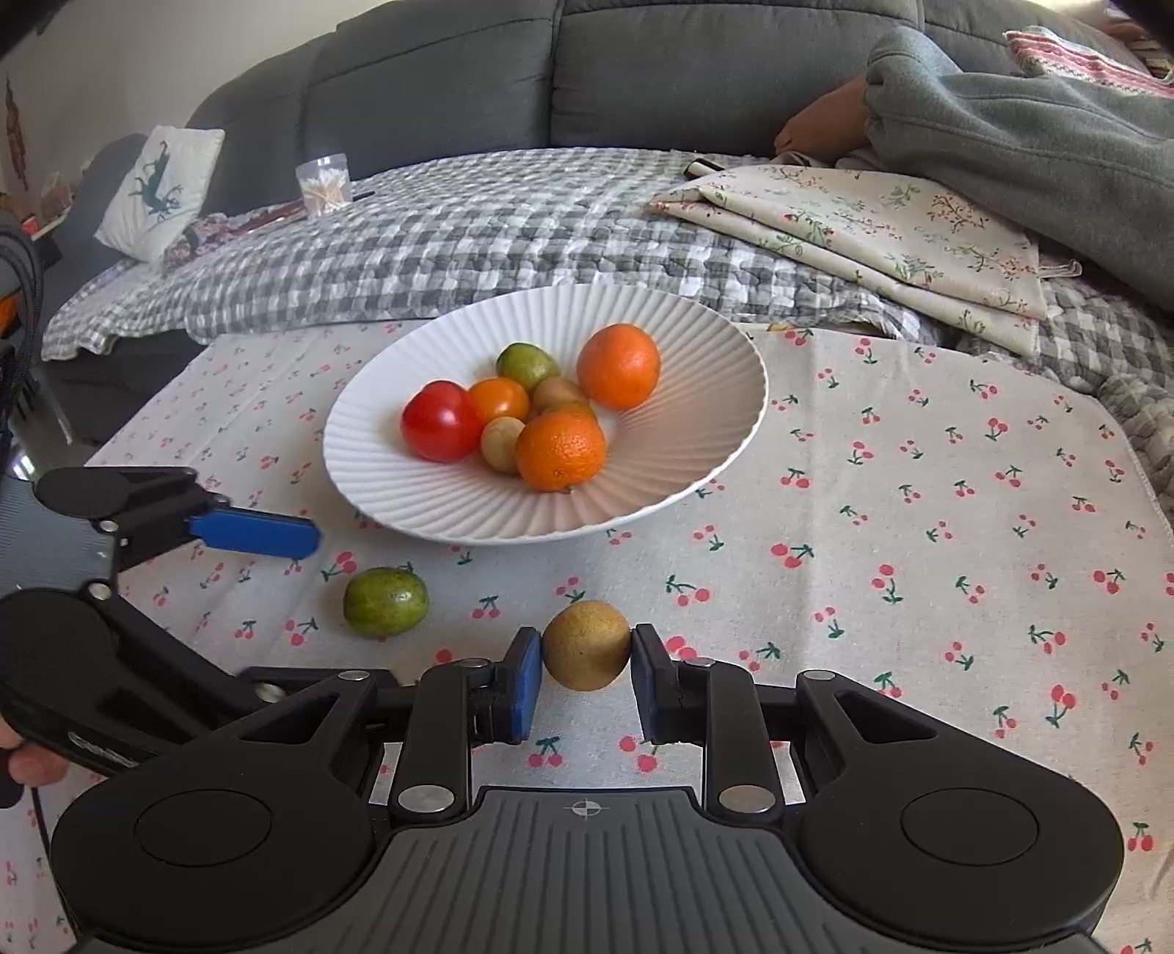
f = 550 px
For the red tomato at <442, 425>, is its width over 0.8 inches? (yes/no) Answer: yes
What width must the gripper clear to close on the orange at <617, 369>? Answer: 1.6 inches
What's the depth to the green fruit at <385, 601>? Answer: 7.7 inches
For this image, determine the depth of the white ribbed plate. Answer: 9.7 inches
